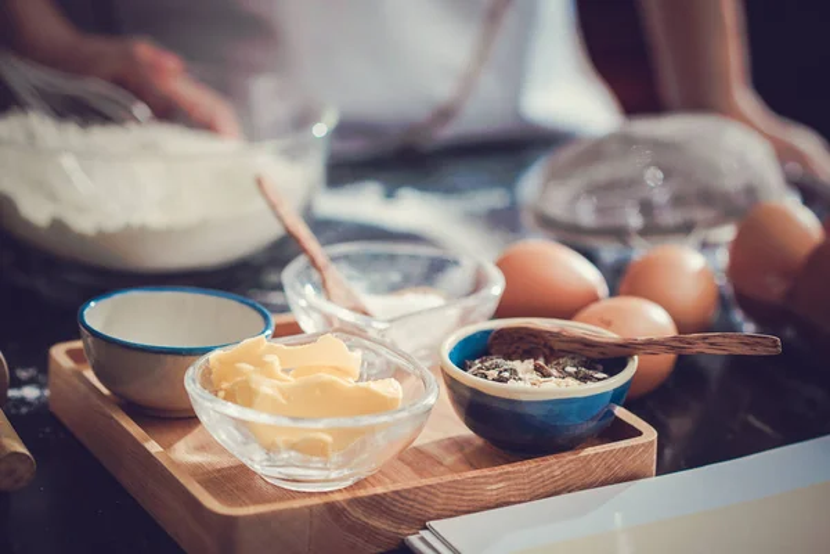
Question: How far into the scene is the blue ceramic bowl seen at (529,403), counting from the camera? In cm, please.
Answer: About 67.7 cm.

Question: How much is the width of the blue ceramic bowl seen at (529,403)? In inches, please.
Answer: About 3.1 in.

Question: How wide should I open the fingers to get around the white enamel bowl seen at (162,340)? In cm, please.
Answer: About 9.2 cm.

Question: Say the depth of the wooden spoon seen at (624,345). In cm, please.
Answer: About 71.7 cm.

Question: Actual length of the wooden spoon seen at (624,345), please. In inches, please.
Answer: About 5.4 in.

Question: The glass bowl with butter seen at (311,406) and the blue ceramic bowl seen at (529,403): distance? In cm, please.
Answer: About 9.8 cm.

